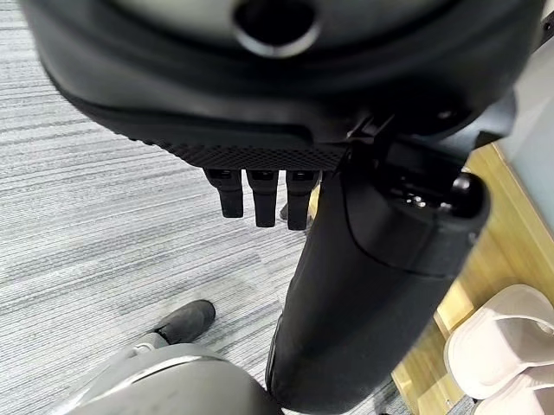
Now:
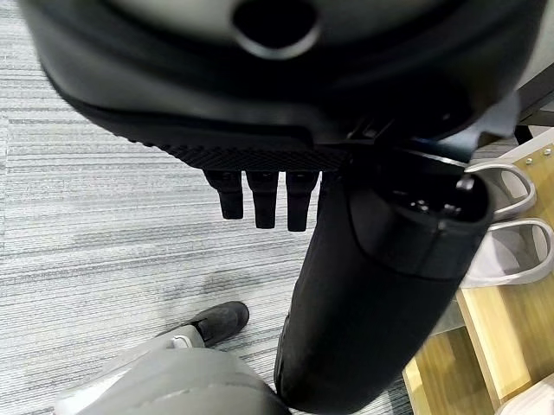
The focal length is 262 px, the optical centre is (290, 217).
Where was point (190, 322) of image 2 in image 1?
[153, 330]
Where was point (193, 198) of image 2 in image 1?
[132, 204]
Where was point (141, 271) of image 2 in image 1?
[89, 290]
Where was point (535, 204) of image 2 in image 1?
hidden
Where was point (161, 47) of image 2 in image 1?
on the gripper
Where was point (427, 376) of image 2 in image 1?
hidden
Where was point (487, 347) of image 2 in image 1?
hidden
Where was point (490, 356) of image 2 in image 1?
hidden
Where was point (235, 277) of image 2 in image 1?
[194, 276]
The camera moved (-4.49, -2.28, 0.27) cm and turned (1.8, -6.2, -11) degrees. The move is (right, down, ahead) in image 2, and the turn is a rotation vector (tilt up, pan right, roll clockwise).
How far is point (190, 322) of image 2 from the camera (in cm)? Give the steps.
Match in image 1: (153, 330)
Lens distortion: small
With the camera's turn undone = (153, 330) rotated by (-1.8, 6.2, 11) degrees = (167, 309)
Disparity in x = 167 − 190 = -23 px
Pixels from centre = 167 − 290 = -123 px
Depth = (focal length × move right − pixels from centre × move ahead) ÷ disparity = (262 × (-4.49) − (-123) × 0.27) ÷ (-23) = (-1176.38 − (-33.21)) ÷ (-23) = -1143.17 ÷ (-23) = 49.7 cm
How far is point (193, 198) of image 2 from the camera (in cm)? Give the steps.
Match in image 1: (132, 204)
Lens distortion: small
With the camera's turn undone = (132, 204) rotated by (-1.8, 6.2, 11) degrees = (173, 187)
Disparity in x = 173 − 193 = -20 px
Pixels from centre = 173 − 290 = -117 px
Depth = (focal length × move right − pixels from centre × move ahead) ÷ disparity = (262 × (-4.49) − (-117) × 0.27) ÷ (-20) = (-1176.38 − (-31.59)) ÷ (-20) = -1144.79 ÷ (-20) = 57.2 cm
